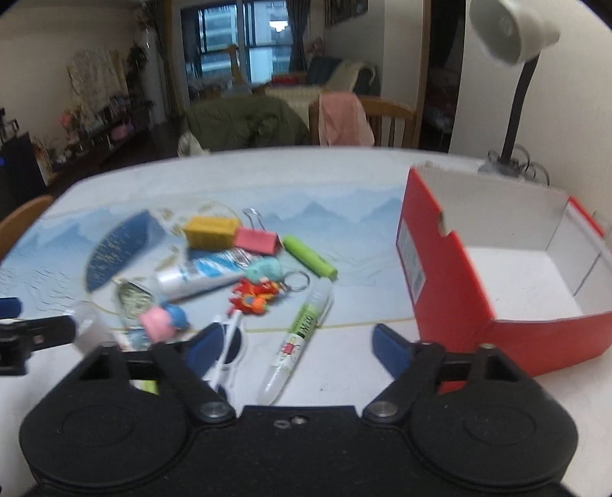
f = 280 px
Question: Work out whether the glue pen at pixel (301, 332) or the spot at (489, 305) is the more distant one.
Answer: I think the glue pen at pixel (301, 332).

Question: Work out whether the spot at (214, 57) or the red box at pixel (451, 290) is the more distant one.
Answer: I think the spot at (214, 57).

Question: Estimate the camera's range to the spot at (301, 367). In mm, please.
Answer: Around 240 mm.

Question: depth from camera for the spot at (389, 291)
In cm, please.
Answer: About 30.3 cm from the camera.

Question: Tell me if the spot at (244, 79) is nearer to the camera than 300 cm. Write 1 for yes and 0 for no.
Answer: 0

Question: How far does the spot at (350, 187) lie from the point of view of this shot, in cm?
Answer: 48.0 cm from the camera.

